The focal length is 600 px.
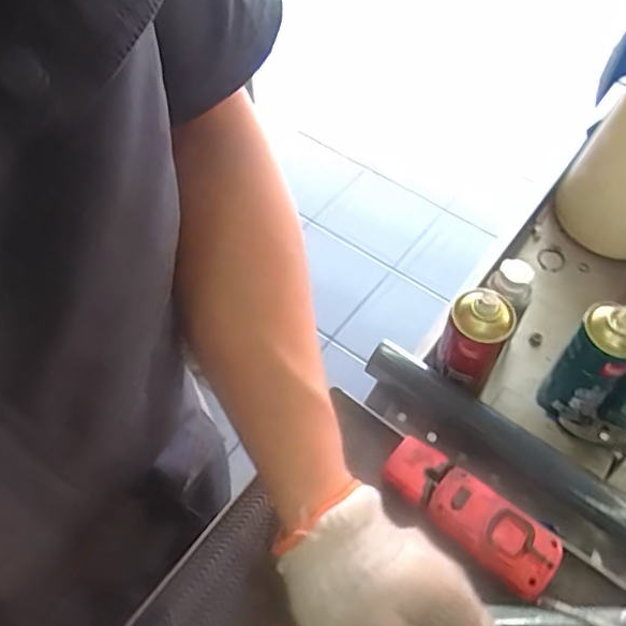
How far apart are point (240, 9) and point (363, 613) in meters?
0.299

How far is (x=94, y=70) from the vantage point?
0.613 feet

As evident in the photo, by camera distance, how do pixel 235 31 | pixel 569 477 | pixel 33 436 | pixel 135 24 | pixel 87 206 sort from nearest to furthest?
pixel 135 24 < pixel 87 206 < pixel 33 436 < pixel 235 31 < pixel 569 477

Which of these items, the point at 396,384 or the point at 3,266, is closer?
the point at 3,266

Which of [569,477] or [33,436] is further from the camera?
[569,477]

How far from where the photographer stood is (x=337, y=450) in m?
0.340

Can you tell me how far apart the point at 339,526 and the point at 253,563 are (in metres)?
0.211

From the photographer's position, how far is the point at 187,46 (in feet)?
0.931

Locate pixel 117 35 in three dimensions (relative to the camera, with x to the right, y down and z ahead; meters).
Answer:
(-0.058, -0.083, 0.184)

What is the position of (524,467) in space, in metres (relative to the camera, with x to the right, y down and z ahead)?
(0.214, 0.156, 0.600)

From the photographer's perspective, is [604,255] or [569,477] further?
[604,255]

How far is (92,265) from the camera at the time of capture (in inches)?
8.74

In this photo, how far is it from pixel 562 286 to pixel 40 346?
0.727 metres

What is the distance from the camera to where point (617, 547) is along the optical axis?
0.594 meters

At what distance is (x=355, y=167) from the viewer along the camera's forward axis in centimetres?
204.3

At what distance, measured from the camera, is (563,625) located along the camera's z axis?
19.01 inches

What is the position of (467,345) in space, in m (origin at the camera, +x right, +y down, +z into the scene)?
(0.150, 0.031, 0.575)

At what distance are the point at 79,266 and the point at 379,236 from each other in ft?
6.349

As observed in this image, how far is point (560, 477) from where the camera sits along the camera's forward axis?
0.583 m

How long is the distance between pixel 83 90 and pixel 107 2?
0.027 m

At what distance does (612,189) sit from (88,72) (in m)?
0.747

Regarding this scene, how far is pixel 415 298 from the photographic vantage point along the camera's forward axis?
166.4 centimetres

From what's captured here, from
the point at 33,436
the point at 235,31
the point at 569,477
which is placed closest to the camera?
the point at 33,436
